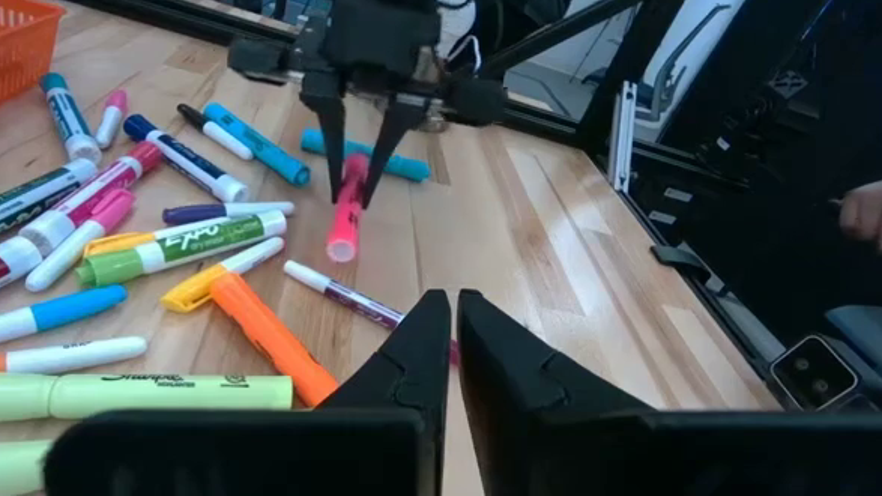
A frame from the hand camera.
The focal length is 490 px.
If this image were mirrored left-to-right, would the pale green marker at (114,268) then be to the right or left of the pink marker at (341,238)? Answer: right
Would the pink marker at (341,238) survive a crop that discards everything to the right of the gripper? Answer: yes
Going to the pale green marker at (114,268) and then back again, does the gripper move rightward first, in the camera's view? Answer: no
